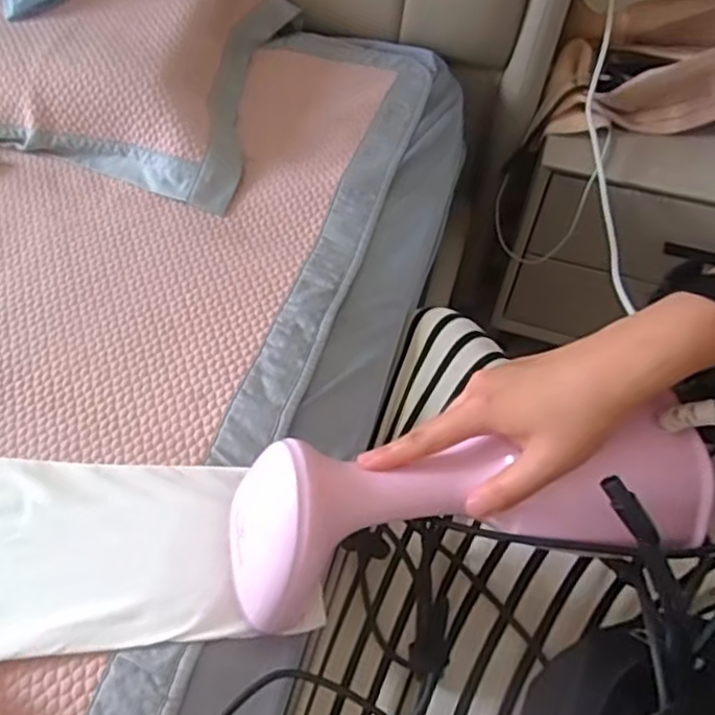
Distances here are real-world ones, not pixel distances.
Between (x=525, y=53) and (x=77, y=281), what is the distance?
767mm

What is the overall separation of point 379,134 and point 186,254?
0.945ft

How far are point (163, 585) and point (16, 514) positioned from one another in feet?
0.412

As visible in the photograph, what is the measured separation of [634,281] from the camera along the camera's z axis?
995mm

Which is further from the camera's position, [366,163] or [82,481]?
[366,163]

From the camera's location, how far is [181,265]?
2.089 feet

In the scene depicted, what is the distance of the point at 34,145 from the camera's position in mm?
701

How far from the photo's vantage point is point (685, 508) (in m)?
0.408

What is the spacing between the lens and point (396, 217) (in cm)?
72.6

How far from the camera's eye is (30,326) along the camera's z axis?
1.884 feet

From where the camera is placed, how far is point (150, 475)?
0.493m

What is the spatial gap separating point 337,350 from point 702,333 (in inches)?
12.12

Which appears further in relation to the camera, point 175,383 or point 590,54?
point 590,54

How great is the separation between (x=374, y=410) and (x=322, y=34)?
1.851ft

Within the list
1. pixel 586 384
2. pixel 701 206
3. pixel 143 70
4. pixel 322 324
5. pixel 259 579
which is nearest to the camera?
pixel 586 384

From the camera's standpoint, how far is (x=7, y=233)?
63.7 cm

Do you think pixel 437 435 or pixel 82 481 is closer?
pixel 437 435

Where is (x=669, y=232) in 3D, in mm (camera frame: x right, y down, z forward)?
(400, -167, 911)

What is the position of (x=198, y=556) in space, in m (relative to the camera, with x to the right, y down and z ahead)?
(-0.115, 0.141, 0.469)

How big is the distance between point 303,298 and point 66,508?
0.909 feet

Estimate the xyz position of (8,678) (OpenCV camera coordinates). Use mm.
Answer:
(-221, 203, 407)

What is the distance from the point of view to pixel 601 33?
2.890 feet

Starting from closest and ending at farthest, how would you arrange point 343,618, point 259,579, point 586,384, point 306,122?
1. point 586,384
2. point 259,579
3. point 343,618
4. point 306,122
